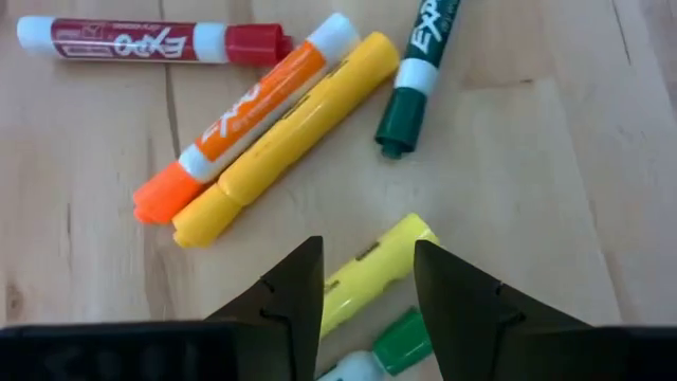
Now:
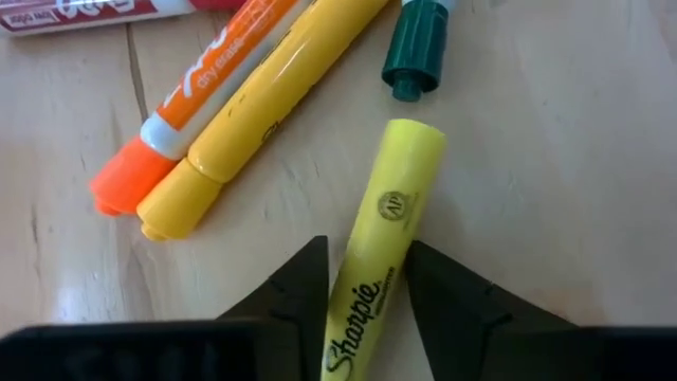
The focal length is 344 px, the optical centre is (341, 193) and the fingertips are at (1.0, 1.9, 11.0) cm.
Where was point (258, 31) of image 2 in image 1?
[283, 91]
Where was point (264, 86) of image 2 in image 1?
[285, 136]
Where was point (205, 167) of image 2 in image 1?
[231, 193]
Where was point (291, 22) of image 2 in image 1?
[309, 88]
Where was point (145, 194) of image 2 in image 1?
[180, 209]
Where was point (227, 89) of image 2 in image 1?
[255, 133]
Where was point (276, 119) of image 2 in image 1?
[291, 160]
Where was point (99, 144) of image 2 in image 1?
[134, 161]
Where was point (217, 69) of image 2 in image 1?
[248, 117]
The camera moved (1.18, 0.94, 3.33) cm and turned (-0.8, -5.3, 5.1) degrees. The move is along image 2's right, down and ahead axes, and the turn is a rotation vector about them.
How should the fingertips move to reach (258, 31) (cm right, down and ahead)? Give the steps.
Match in image 1: (283, 91)
Lens distortion: small
Without the rotation = (283, 91) rotated by (0.8, 5.3, -5.1) degrees = (306, 91)
Parallax in y = 91 - 31 = 60 px
Pixels from centre = 91 - 193 = -102 px
Depth = (focal length · move down - pixels from centre · move ahead) / parallax = (344 · 0.94 - (-102) · 3.33) / 60 = (323.36 - (-339.66)) / 60 = 663.02 / 60 = 11.1 cm
Right of the camera = (x - centre x) · depth / focal length = (258 - 341) · 11.1 / 344 = -2.7 cm
Down from the camera = (y - centre y) · depth / focal length = (31 - 193) · 11.1 / 344 = -5.2 cm
From the fingertips = (right, down, depth) - fingertips = (-2.7, -5.2, 11.1) - (1.0, 1.9, 11.0) = (-3.7, -7.1, 0.1) cm
Is that point where the fingertips would close? no
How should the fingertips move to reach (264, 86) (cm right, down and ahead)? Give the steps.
Match in image 1: (285, 136)
Lens distortion: small
Without the rotation = (285, 136) rotated by (0.8, 5.3, -5.1) degrees = (312, 135)
Parallax in y = 135 - 86 = 49 px
Pixels from centre = 135 - 193 = -58 px
Depth = (focal length · move down - pixels from centre · move ahead) / parallax = (344 · 0.94 - (-58) · 3.33) / 49 = (323.36 - (-193.14)) / 49 = 516.5 / 49 = 10.5 cm
Right of the camera = (x - centre x) · depth / focal length = (264 - 341) · 10.5 / 344 = -2.4 cm
Down from the camera = (y - centre y) · depth / focal length = (86 - 193) · 10.5 / 344 = -3.3 cm
From the fingertips = (right, down, depth) - fingertips = (-2.4, -3.3, 10.5) - (1.0, 1.9, 11.0) = (-3.4, -5.2, -0.5) cm
Is that point where the fingertips would close? no
